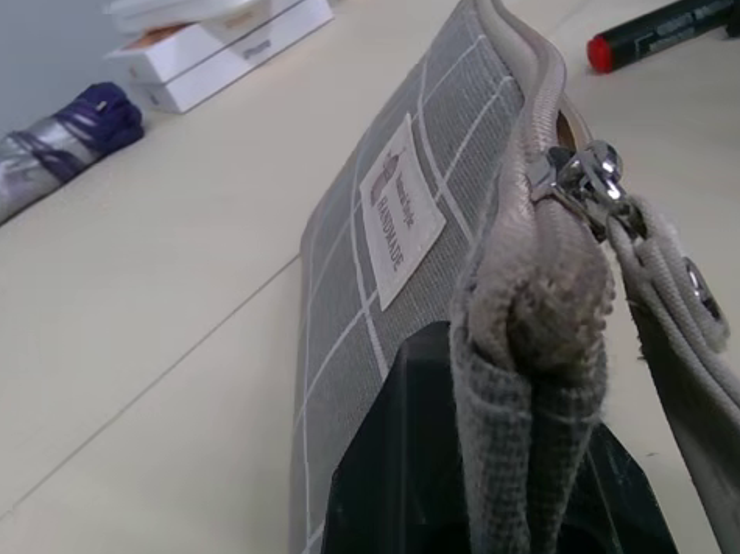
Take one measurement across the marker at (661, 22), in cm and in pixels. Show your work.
Physical span: about 1.9 cm
Edges: (656, 9), (671, 45)
Span in the image = sqrt((671 - 656)^2 + (45 - 9)^2) = 39 px
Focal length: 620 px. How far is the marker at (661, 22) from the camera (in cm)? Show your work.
Depth = focal length * physical span / span in the image = 620 * 1.9 / 39 = 30.2 cm
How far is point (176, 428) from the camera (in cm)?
21.5
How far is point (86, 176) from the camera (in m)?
0.491
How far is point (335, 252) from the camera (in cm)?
18.4
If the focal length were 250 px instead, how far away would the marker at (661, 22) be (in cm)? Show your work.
Depth = focal length * physical span / span in the image = 250 * 1.9 / 39 = 12.2 cm
